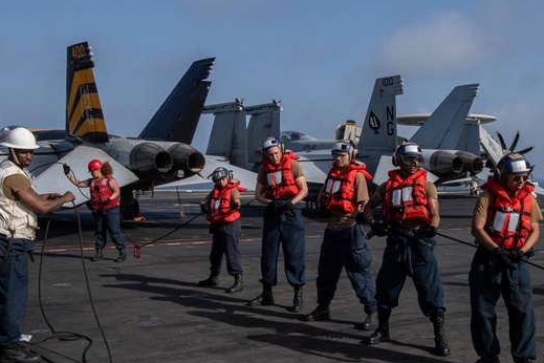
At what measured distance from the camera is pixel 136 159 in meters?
20.5

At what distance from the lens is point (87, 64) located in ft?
69.3

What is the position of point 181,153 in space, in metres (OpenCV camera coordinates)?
(-2.56, -0.80, 20.88)

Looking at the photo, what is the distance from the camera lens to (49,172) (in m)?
19.2

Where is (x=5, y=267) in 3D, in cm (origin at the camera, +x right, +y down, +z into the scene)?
(-232, 75, 655)

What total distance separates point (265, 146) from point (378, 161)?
1532 centimetres

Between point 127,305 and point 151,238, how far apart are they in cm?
934

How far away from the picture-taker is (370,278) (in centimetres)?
784

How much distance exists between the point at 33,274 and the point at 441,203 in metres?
27.9

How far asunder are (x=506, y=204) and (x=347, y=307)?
11.8ft

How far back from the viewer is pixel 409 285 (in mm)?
10679

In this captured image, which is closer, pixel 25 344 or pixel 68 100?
pixel 25 344

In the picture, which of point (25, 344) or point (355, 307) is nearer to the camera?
point (25, 344)

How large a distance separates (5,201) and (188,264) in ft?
23.0

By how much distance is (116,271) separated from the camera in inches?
499

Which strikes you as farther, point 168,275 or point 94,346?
point 168,275

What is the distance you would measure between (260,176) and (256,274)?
3595 mm

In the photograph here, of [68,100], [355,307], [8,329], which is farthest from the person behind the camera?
[68,100]

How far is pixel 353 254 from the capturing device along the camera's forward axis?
308 inches

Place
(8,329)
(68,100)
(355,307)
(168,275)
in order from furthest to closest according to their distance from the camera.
(68,100)
(168,275)
(355,307)
(8,329)

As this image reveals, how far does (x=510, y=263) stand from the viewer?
5616mm

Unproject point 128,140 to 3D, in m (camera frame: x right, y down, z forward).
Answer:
(-4.19, -1.22, 21.58)

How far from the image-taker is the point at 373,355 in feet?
21.7
